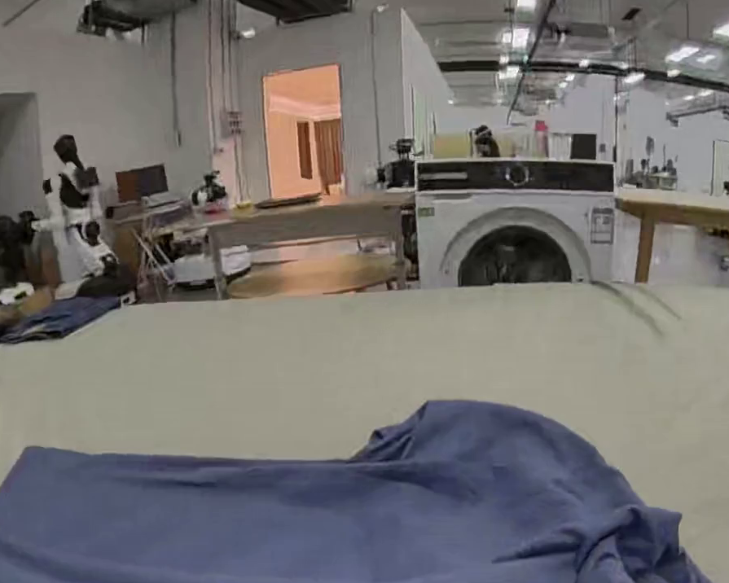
Question: Is pixel x=72, y=300 out past 82 inches from the camera?
Answer: no

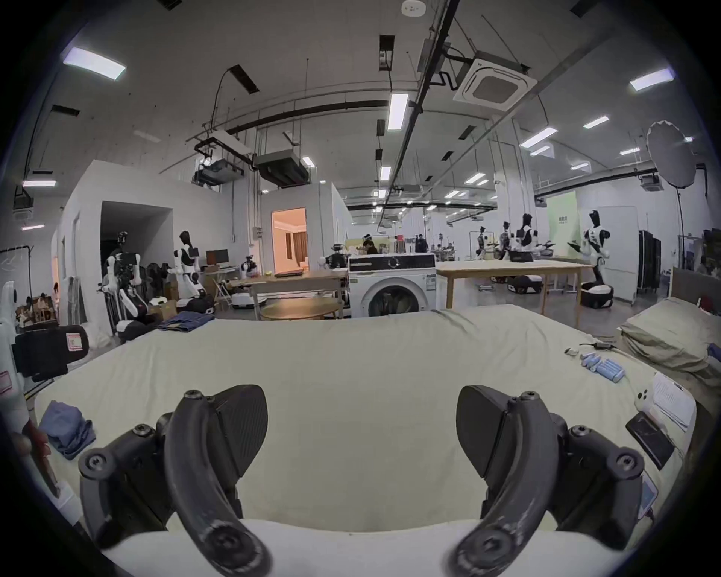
Question: Is pixel x=374, y=382 out past 27 inches from the camera?
Answer: no

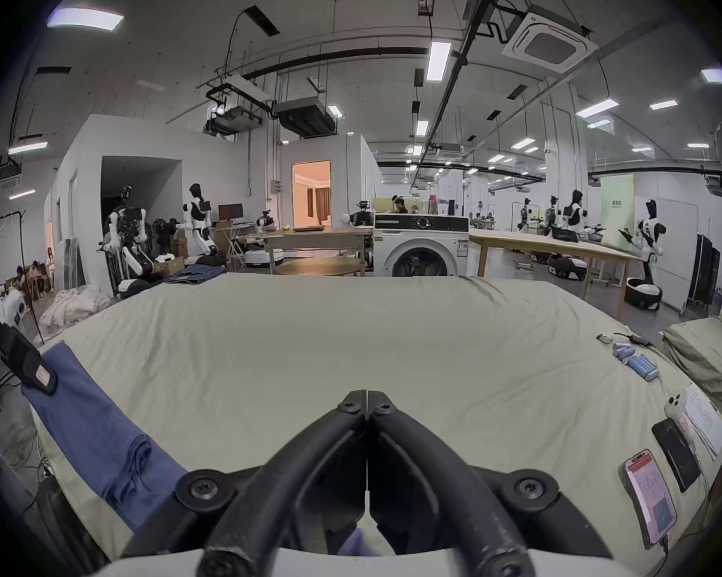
Question: Is pixel x=316, y=87 out past 100 inches from the camera?
Answer: yes

